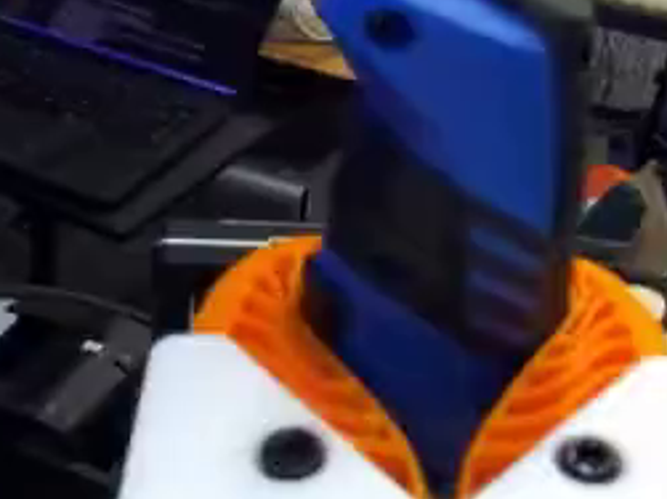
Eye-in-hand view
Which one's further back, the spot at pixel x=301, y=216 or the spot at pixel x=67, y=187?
The spot at pixel x=301, y=216.
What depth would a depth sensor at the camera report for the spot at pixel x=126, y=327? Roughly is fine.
About 40 cm.
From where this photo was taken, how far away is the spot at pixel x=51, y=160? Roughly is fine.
About 84 cm.
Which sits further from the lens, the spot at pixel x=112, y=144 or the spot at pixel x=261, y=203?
The spot at pixel x=261, y=203.
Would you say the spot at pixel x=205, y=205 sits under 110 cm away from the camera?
No.
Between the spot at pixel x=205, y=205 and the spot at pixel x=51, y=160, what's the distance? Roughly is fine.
About 67 cm.
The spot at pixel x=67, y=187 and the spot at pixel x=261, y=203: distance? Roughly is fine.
About 66 cm.
